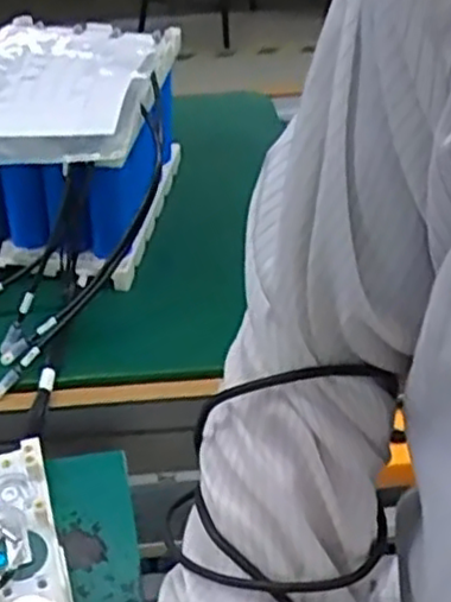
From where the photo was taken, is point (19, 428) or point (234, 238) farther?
point (234, 238)

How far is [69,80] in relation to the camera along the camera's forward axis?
738 millimetres

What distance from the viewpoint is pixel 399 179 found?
1.026 ft

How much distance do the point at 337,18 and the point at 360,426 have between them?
7.38 inches

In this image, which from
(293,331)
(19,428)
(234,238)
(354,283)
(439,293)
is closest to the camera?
(439,293)

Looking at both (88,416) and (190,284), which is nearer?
(88,416)

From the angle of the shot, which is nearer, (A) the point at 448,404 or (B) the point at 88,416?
(A) the point at 448,404

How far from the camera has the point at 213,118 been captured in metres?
1.051

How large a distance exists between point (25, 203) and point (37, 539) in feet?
1.239

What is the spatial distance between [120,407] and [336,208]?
41.1 centimetres

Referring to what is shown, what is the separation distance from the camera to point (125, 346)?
30.07 inches

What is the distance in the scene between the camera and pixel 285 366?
0.382 metres

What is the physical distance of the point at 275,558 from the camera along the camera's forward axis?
1.247ft

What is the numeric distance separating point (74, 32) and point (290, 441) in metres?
0.609

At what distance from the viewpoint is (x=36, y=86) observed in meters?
0.729

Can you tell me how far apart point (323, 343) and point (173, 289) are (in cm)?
47.9

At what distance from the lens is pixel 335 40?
12.94 inches

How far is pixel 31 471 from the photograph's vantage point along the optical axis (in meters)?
0.479

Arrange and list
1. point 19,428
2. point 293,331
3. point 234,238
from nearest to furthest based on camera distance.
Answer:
point 293,331, point 19,428, point 234,238

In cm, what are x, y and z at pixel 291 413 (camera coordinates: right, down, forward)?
(3.1, 5.3, 38.3)

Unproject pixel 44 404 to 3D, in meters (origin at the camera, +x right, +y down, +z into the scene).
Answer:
(-0.156, 0.089, 0.682)

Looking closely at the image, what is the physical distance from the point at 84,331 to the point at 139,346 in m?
0.061

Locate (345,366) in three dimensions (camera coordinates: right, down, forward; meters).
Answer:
(0.057, 0.032, 0.391)
